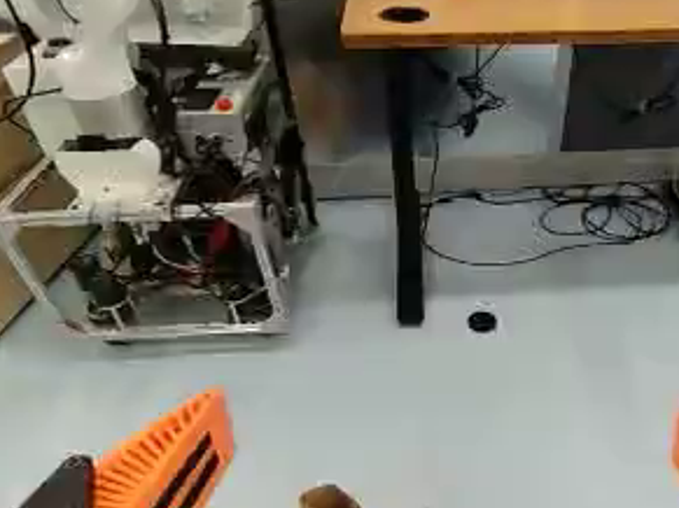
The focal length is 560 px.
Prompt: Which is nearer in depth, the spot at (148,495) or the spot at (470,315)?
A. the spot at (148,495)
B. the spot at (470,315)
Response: A. the spot at (148,495)

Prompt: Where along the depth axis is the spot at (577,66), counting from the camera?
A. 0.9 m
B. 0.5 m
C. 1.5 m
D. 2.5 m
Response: C. 1.5 m

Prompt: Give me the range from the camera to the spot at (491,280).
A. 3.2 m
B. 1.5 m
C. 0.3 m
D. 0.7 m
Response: B. 1.5 m

